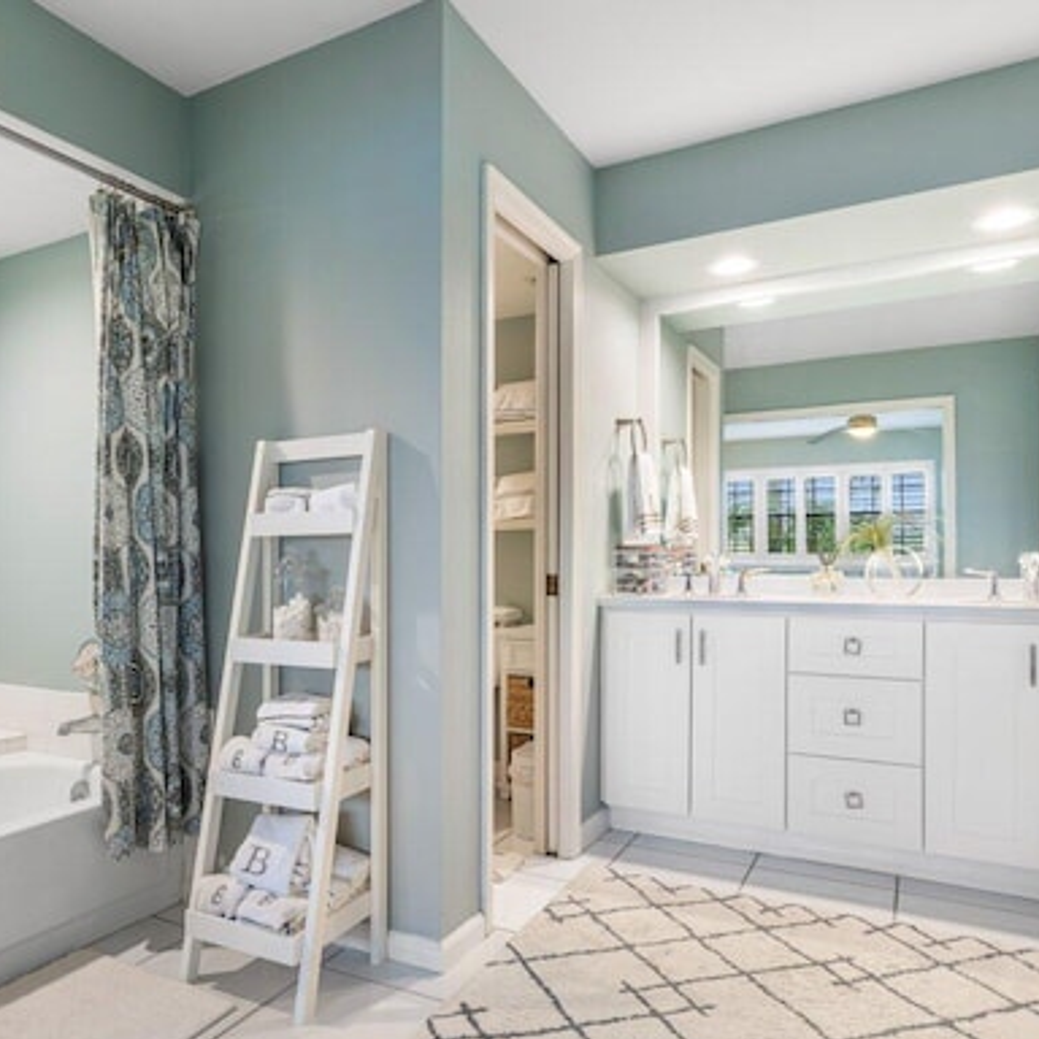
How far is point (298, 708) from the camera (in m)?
2.26
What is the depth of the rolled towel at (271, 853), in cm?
219.1
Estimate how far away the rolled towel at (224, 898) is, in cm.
219.1
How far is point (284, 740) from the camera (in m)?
2.21
